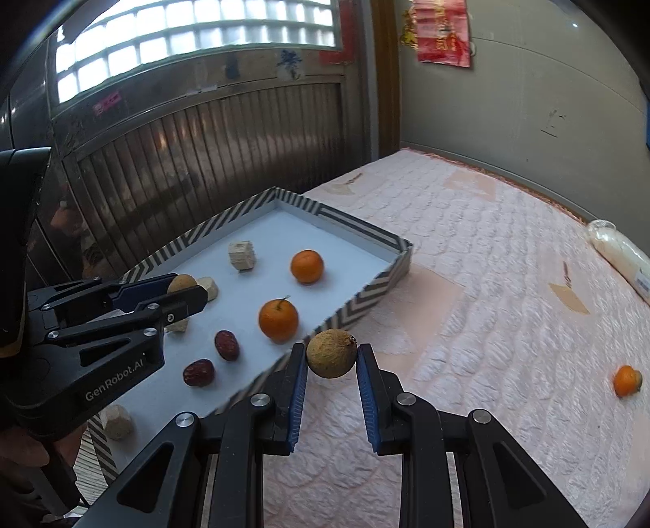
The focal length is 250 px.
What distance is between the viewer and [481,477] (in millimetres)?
41

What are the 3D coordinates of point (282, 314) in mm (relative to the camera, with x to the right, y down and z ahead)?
(-33, 19, 185)

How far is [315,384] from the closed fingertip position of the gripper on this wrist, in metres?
0.06

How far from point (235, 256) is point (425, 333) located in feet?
0.65

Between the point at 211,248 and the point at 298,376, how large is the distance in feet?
0.88

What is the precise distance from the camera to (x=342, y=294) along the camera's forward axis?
23.1cm

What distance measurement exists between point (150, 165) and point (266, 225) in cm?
23.2

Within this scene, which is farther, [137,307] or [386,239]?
[386,239]

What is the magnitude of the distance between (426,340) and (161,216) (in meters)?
0.43

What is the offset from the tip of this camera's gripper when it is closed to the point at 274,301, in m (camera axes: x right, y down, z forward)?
(-0.041, -0.026, 0.062)

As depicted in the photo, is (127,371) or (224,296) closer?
(127,371)

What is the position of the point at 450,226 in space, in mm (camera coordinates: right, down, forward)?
(168, -84, 303)

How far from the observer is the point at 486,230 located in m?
0.29

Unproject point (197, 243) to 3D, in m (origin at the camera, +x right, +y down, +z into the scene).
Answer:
(-0.167, -0.058, 0.291)

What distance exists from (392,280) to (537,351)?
16.0 cm

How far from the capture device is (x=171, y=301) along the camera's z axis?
13.2 centimetres

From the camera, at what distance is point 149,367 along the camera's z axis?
0.09 metres

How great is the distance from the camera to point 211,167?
0.38 metres

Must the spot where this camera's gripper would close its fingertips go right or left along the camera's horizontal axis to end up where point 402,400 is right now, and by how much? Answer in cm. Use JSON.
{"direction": "right", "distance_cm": 2.4}

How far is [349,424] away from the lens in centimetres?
15.1

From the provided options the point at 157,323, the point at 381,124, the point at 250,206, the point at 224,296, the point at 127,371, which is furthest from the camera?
the point at 381,124

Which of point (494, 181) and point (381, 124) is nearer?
point (494, 181)

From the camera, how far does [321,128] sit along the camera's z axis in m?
0.52

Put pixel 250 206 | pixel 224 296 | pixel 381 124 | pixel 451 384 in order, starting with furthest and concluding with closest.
pixel 381 124 → pixel 250 206 → pixel 224 296 → pixel 451 384

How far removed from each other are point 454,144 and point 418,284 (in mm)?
627

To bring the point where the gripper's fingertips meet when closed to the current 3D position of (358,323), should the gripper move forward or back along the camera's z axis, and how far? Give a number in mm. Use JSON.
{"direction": "forward", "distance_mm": 79}

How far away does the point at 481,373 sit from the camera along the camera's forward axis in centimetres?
16.3
